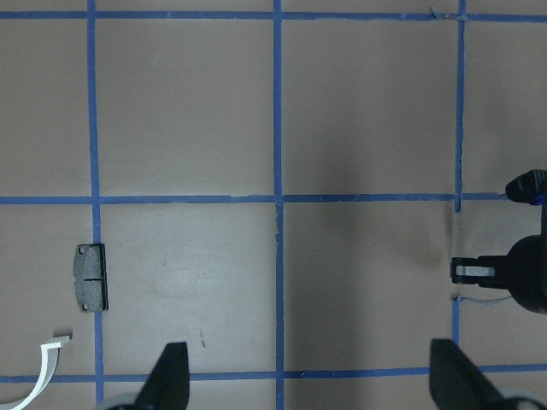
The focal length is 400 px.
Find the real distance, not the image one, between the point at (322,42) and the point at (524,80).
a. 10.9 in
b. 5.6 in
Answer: a
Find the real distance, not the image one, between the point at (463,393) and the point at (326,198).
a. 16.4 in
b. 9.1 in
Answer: a
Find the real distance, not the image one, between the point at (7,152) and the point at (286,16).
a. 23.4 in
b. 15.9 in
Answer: b
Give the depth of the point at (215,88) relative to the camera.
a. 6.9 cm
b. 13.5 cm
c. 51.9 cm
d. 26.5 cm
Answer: c
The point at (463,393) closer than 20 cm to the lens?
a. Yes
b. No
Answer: a
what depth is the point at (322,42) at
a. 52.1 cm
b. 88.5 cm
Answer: a
